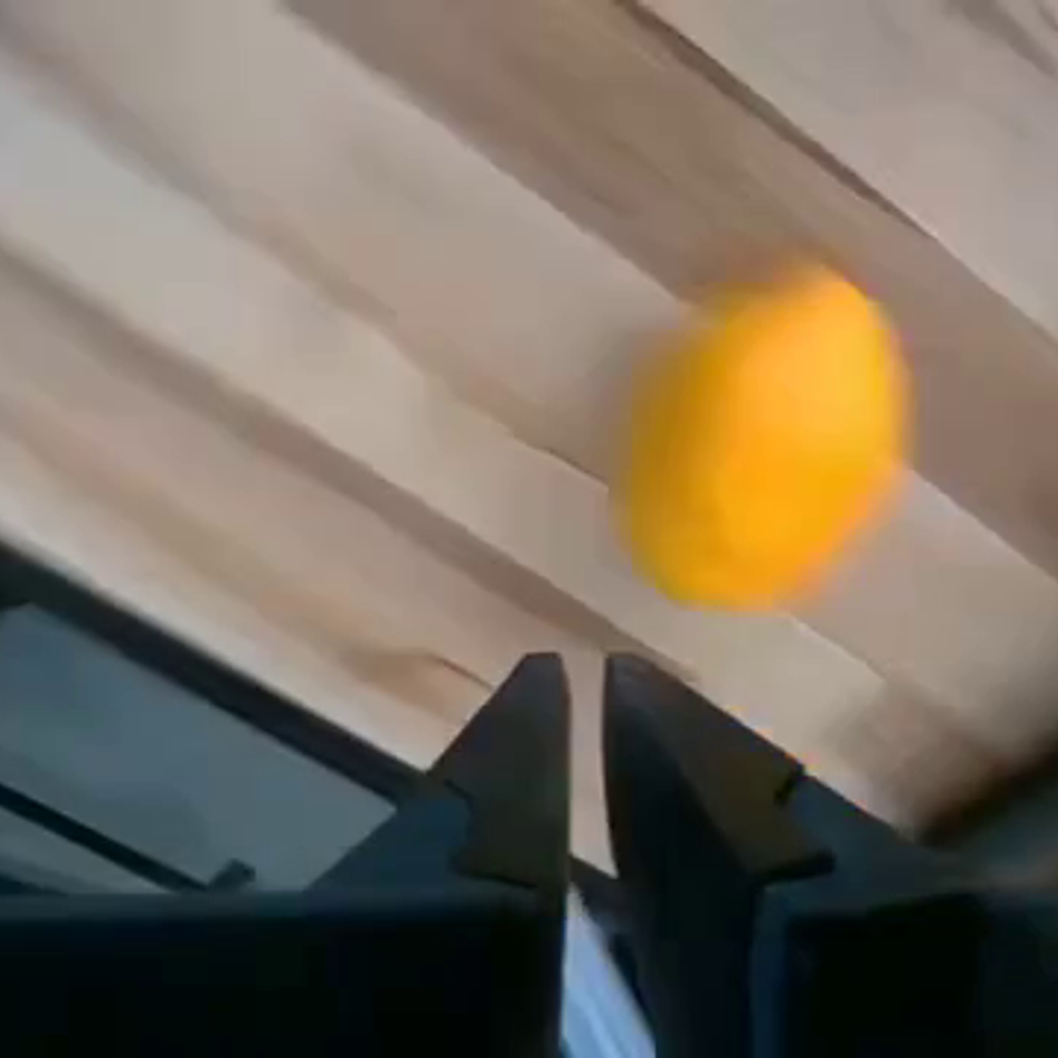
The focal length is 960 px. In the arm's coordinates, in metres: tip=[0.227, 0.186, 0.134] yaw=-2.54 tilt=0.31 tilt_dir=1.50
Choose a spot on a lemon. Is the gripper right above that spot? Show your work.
Lemon: at (762, 436)
Where the gripper would land: (670, 277)
Gap right in the picture ≈ 0.023 m
Gap up in the picture ≈ -0.018 m
Picture right, in the arm's axes = (cos(yaw), sin(yaw)) = (cos(-2.54), sin(-2.54)) = (-0.824, -0.566)
Picture up, in the arm's axes = (-sin(yaw), cos(yaw)) = (0.566, -0.824)
Move = gap right × picture right + gap up × picture up = 0.023 × (-0.824, -0.566) + (-0.018) × (0.566, -0.824) = (-0.029, 0.002) m
Goal = tip + move = (0.227, 0.186) + (-0.029, 0.002) = (0.198, 0.188) m
Distance to move = √((-0.029)² + 0.002²) = 0.029 m
Lined up (within 0.02 m)? 0.029 ≥ 0.02, so no
